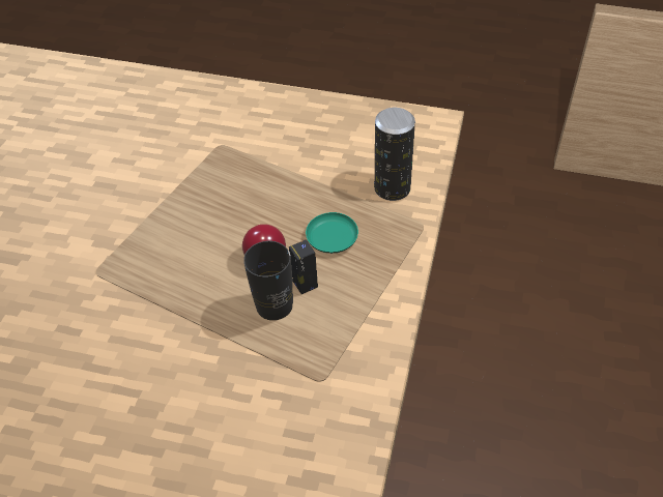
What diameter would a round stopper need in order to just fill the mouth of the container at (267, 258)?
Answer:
Around 0.052 m.
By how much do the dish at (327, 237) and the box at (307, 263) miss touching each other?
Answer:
Around 0.034 m.
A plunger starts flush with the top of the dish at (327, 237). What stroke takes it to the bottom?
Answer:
Around 0.010 m.
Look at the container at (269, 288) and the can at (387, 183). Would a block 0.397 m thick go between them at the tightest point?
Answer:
No.
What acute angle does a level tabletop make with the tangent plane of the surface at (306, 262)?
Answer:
Around 89 deg.
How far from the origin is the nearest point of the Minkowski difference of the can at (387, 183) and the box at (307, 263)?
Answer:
Around 0.168 m.
